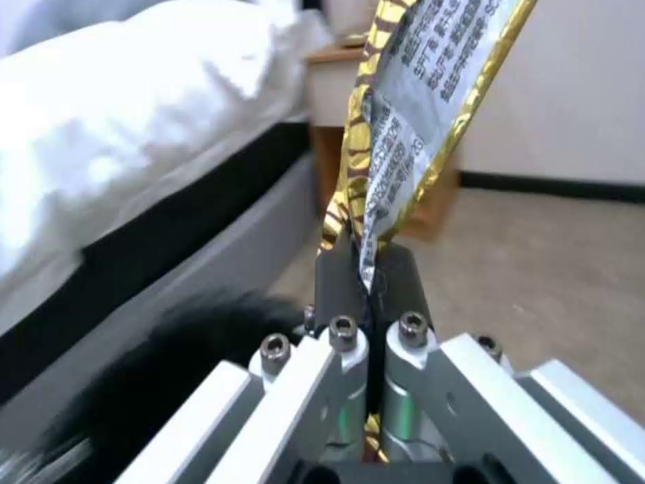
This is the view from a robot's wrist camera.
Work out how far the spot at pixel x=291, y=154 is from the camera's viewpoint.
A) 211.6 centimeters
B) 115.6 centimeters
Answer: B
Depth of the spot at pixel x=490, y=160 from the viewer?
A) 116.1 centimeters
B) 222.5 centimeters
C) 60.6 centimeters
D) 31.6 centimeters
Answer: A
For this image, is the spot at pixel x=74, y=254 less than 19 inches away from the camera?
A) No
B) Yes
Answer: A
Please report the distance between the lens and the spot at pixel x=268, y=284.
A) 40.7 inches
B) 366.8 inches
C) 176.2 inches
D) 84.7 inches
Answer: A
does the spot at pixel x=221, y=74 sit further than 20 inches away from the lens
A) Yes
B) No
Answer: A
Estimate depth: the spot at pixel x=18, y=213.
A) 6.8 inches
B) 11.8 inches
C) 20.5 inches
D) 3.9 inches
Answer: C
